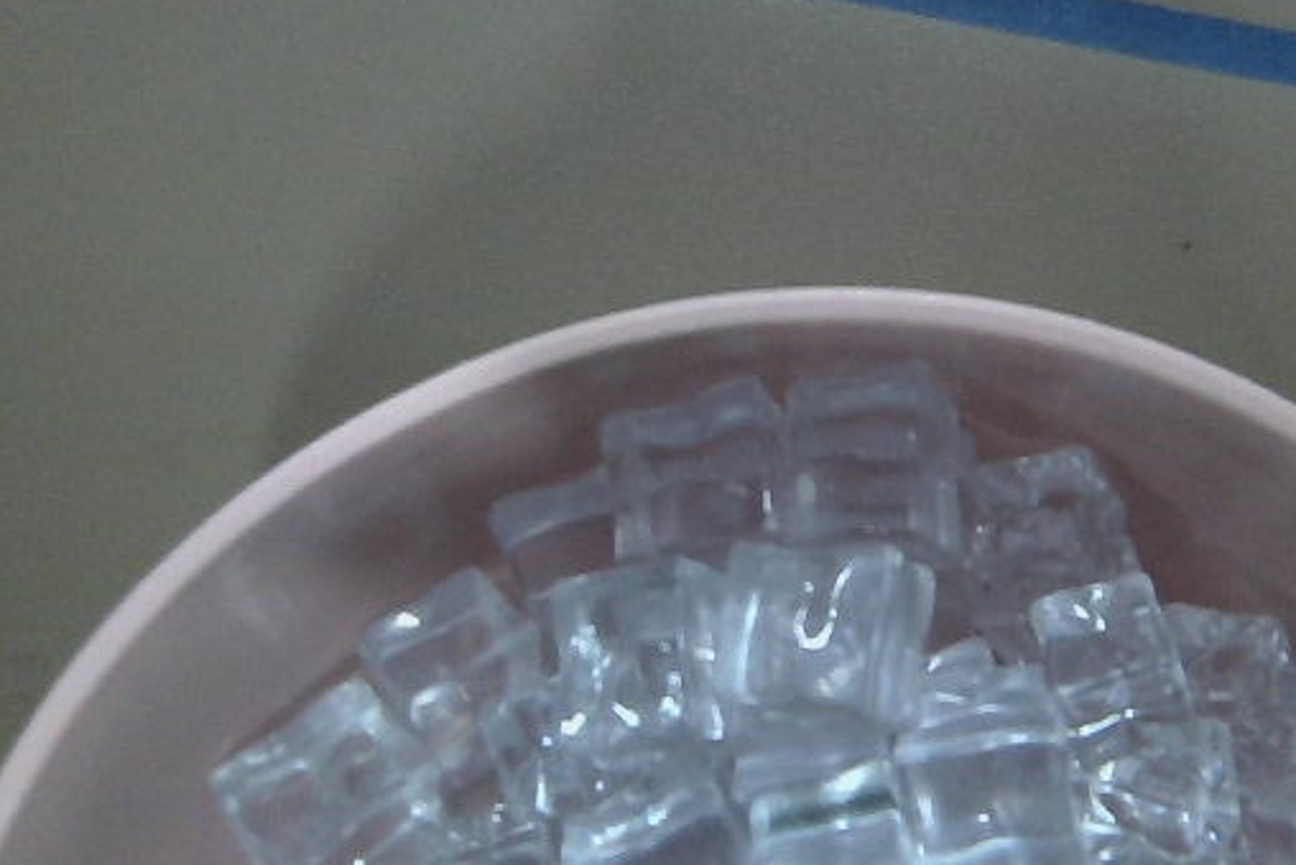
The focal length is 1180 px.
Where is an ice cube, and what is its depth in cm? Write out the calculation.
Position in the image: (878, 442)
Endpoints: (790, 453), (962, 467)
Apparent size = sqrt((962 - 790)^2 + (467 - 453)^2) = 173 px
True size ≈ 2.5 cm
Distance from the camera = focal length * true size / apparent size = 1180 * 2.5 / 173 = 17.1 cm
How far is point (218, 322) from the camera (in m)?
0.22
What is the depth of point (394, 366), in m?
0.22
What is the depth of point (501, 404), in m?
0.13
